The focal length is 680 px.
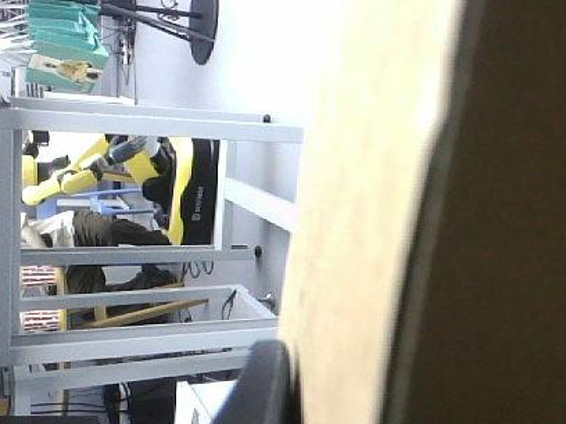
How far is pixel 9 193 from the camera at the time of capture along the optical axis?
1579mm

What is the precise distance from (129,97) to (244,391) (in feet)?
16.873

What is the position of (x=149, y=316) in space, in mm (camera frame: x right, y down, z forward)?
(-672, 527, 3467)

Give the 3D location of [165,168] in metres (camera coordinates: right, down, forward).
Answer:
(-0.603, -0.226, 3.544)

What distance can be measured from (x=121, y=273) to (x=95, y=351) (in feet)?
6.174

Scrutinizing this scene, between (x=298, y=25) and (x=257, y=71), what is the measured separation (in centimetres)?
41.9

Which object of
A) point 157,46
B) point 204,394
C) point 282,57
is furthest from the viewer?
point 157,46

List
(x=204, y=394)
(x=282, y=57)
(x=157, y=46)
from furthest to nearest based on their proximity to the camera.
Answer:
1. (x=157, y=46)
2. (x=282, y=57)
3. (x=204, y=394)

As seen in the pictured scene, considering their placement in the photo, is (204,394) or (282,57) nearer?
(204,394)

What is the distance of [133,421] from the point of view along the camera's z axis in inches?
100.00

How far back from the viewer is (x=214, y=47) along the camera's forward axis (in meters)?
3.564

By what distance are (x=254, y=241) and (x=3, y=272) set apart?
1.966 m

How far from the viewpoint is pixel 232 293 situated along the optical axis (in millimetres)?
3517

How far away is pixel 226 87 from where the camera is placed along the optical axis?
3401 mm

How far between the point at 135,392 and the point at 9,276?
0.996m

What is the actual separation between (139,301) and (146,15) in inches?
67.61

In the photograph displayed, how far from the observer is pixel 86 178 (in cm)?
334.4

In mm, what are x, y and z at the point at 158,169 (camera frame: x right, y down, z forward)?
(-636, -217, 3527)

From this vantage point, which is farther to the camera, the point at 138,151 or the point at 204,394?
the point at 138,151

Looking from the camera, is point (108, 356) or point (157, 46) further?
point (157, 46)

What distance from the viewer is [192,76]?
387.6 centimetres

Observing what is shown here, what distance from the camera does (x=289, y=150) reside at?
3056 millimetres

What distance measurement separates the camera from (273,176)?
3.186 m
